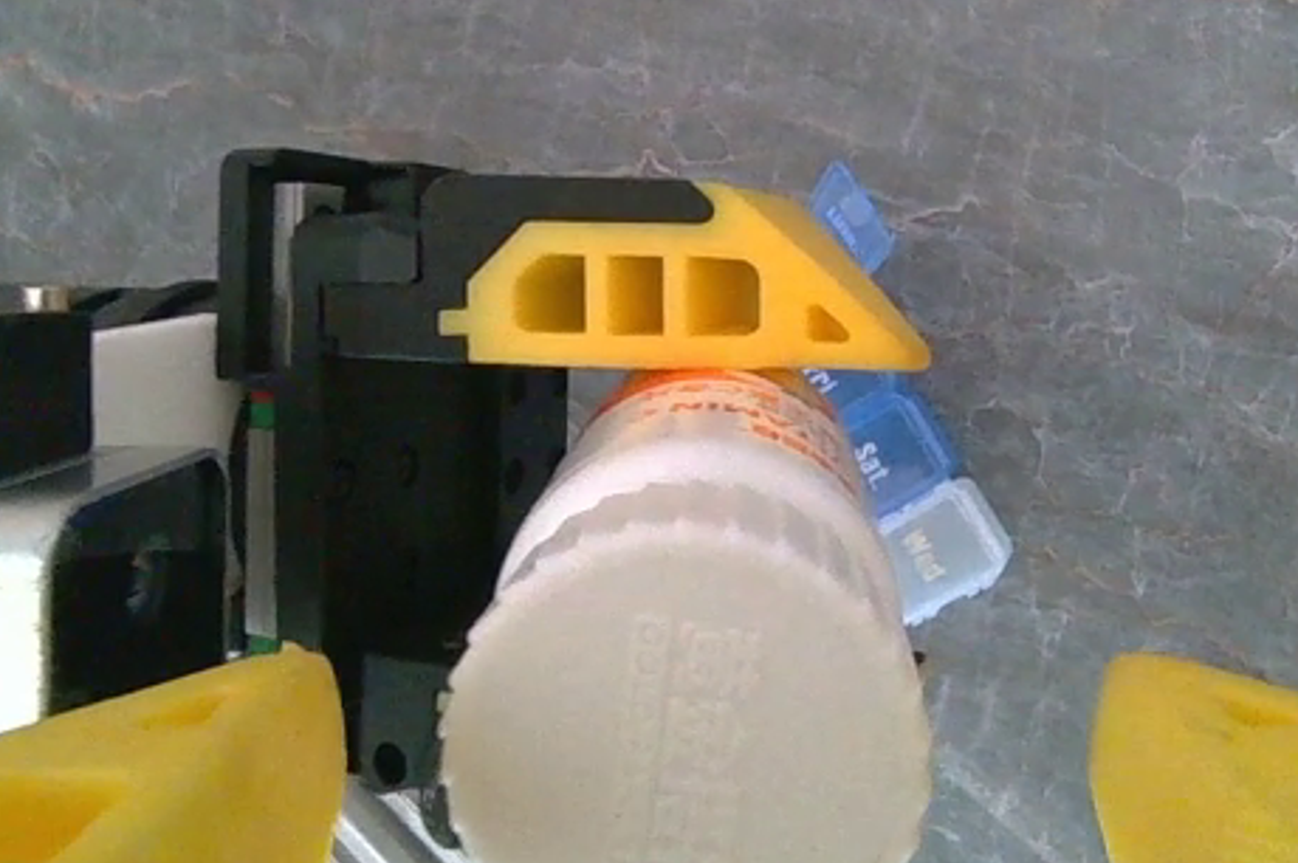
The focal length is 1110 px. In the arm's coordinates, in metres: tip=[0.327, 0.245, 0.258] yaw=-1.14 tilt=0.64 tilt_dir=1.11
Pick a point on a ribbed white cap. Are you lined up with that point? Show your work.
Ribbed white cap: pixel (689, 740)
Going straight down, the gripper lands at: (718, 707)
Offset right in the image: about 0.003 m
Offset up in the image: about 0.002 m
Image right, in the arm's axes = (cos(yaw), sin(yaw)) = (cos(-1.14), sin(-1.14)) = (0.418, -0.909)
Image up, in the arm's axes = (-sin(yaw), cos(yaw)) = (0.909, 0.418)
Move = offset right * image right + offset up * image up = 0.003 * (0.418, -0.909) + 0.002 * (0.909, 0.418) = (0.003, -0.002) m
Target = tip + move = (0.327, 0.245) + (0.003, -0.002) = (0.330, 0.243) m
Distance to move = sqrt(0.003^2 + (-0.002)^2) = 0.004 m
Lined up (within 0.02 m)? 0.004 < 0.02, so yes
